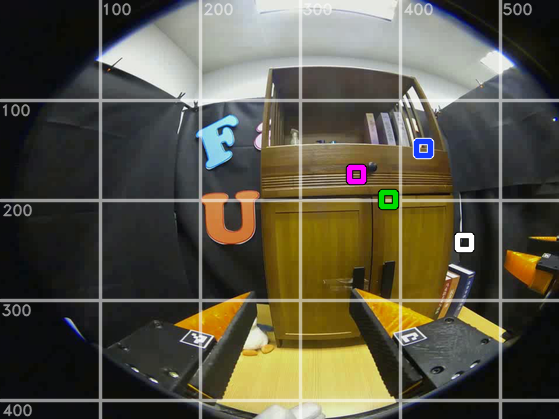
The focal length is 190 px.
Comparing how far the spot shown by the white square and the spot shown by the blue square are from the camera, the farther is the spot shown by the white square.
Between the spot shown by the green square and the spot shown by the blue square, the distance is 21.1 centimeters.
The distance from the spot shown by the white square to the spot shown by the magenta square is 63.3 centimeters.
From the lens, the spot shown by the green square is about 40.1 centimeters away.
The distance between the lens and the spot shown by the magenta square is 41.3 centimeters.
